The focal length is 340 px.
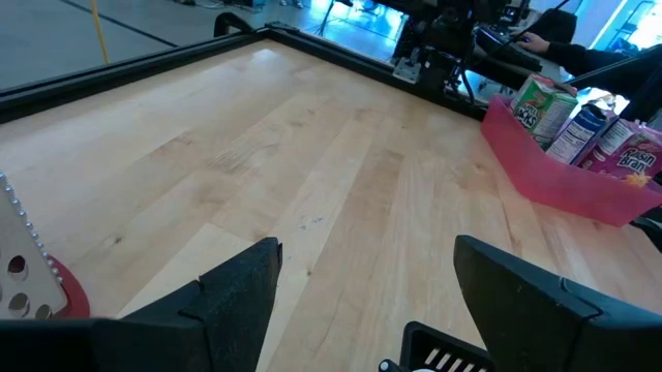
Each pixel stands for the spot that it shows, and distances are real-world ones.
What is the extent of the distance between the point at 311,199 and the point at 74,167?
0.199 m

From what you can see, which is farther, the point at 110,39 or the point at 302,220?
the point at 110,39

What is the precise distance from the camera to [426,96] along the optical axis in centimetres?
67.4

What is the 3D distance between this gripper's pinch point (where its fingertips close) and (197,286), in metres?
0.055

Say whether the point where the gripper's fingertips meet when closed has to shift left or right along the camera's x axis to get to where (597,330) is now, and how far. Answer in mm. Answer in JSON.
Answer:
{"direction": "right", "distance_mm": 34}

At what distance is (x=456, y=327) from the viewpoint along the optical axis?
0.253 meters

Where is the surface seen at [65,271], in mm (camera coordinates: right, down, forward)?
(-162, 49, 200)

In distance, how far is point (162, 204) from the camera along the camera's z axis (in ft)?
0.873

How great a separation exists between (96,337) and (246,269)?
44 mm

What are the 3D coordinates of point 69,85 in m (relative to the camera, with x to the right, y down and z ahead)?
(-0.271, -0.107, 0.339)

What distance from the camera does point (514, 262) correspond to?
0.272 feet

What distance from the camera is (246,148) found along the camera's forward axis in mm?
361

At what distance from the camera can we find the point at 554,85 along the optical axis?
1.663 ft

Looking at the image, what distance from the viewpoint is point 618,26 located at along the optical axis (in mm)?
2777

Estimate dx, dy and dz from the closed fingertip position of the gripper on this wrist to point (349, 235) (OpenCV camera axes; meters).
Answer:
(0.003, 0.022, 0.190)

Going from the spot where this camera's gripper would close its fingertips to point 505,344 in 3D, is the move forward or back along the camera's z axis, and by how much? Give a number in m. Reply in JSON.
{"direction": "back", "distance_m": 0.030}

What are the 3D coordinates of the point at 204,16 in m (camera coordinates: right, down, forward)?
(-1.500, -2.010, 3.842)

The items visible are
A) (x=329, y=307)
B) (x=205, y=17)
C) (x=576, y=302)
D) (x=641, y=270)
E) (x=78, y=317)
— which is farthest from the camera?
(x=205, y=17)

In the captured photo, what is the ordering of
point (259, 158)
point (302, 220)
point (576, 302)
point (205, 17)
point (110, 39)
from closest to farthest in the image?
point (576, 302)
point (302, 220)
point (259, 158)
point (110, 39)
point (205, 17)

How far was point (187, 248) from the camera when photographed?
24.0 centimetres

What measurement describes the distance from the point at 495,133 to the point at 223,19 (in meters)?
0.547

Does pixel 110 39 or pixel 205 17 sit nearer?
pixel 110 39

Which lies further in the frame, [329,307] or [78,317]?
[329,307]

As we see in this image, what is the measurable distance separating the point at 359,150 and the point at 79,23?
11.139 ft

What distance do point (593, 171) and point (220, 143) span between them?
0.492 metres

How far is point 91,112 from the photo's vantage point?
336 mm

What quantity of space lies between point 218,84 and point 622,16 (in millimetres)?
3637
